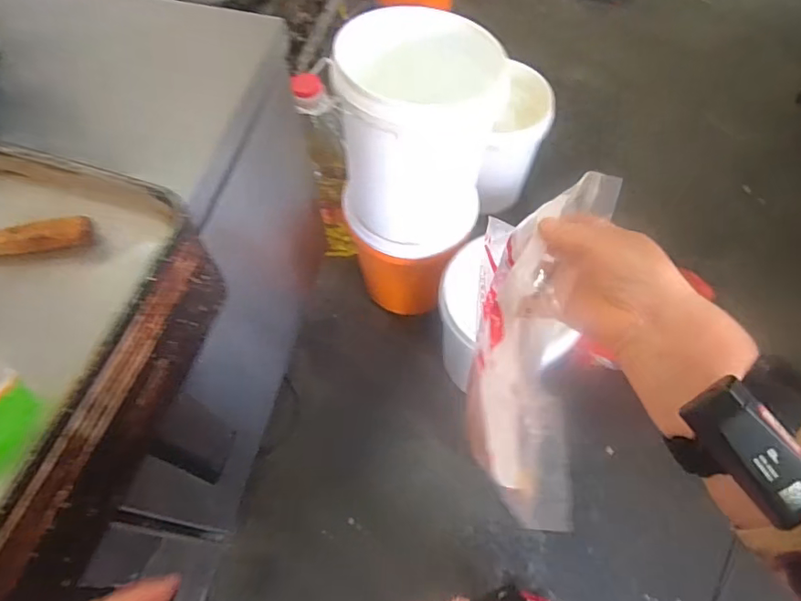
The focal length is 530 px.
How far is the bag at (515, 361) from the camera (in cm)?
38.1
